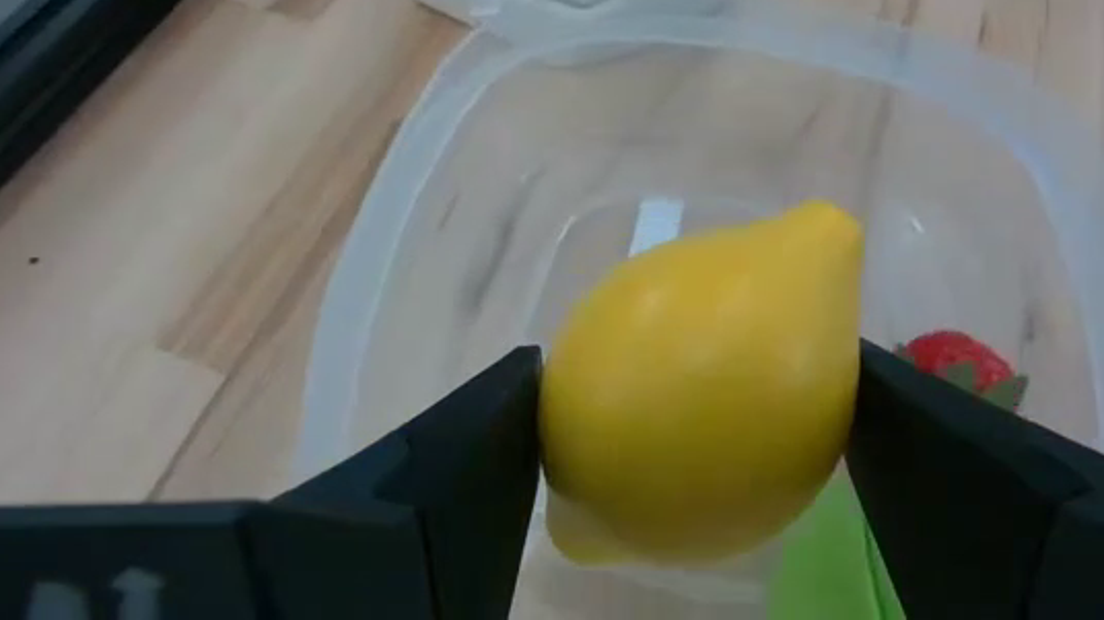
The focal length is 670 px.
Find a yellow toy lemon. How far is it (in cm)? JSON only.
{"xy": [705, 380], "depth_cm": 8.0}
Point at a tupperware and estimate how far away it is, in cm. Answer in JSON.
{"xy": [1082, 270], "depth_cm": 15.5}
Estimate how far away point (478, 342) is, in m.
0.18
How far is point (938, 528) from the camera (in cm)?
7.5
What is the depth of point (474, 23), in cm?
22.9
